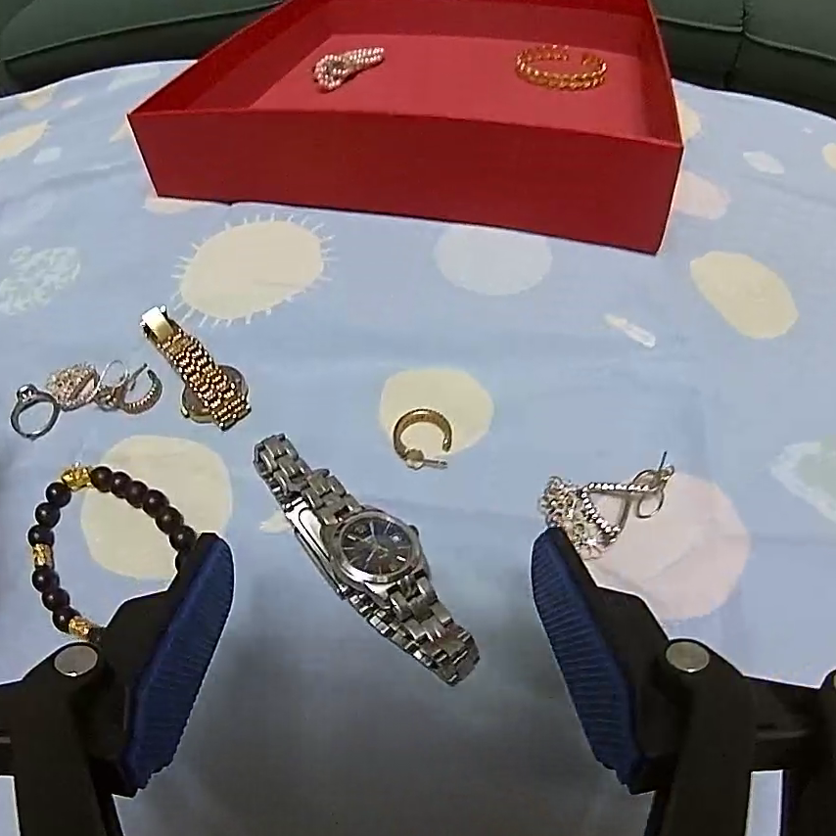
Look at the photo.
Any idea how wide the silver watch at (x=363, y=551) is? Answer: 2.5 cm
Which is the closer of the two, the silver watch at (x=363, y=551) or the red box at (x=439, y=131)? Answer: the silver watch
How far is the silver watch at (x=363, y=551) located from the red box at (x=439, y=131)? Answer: 15.0 cm
